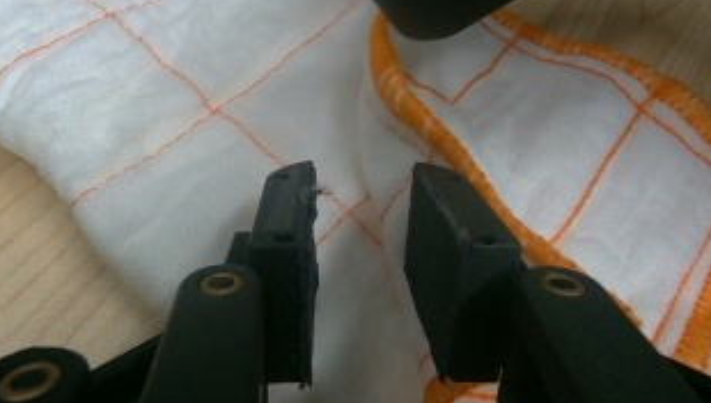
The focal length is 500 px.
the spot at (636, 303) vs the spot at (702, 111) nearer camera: the spot at (636, 303)
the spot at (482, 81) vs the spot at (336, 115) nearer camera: the spot at (336, 115)
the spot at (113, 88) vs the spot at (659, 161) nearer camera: the spot at (113, 88)
